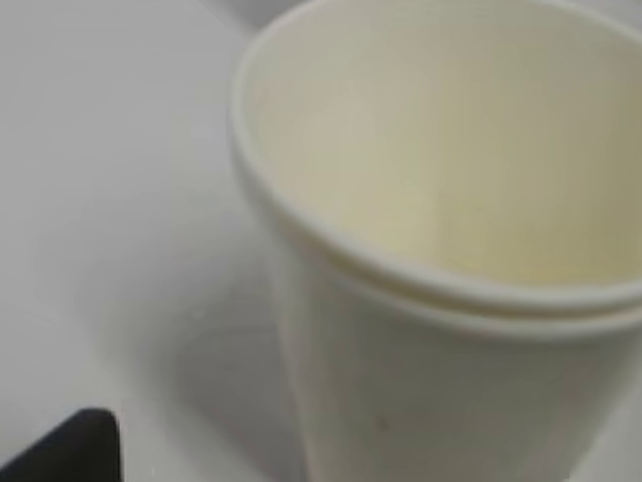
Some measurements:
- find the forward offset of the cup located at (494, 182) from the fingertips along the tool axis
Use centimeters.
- approx. 5cm
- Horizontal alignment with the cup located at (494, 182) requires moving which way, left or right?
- right
